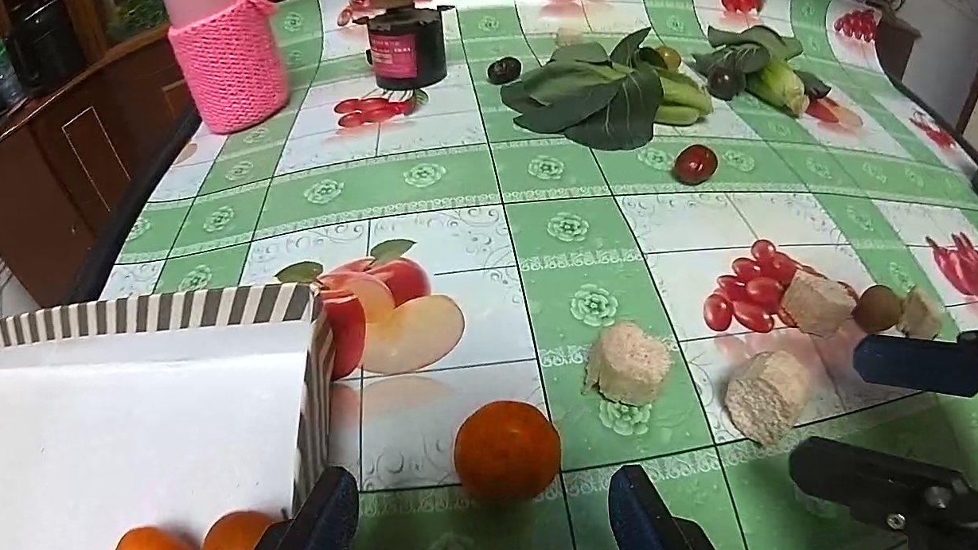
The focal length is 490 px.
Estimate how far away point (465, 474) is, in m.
0.14
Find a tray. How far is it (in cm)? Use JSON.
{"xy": [107, 399], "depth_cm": 17.2}
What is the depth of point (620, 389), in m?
0.17
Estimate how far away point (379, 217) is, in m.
0.24
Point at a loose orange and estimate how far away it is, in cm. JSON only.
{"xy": [506, 450], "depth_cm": 13.9}
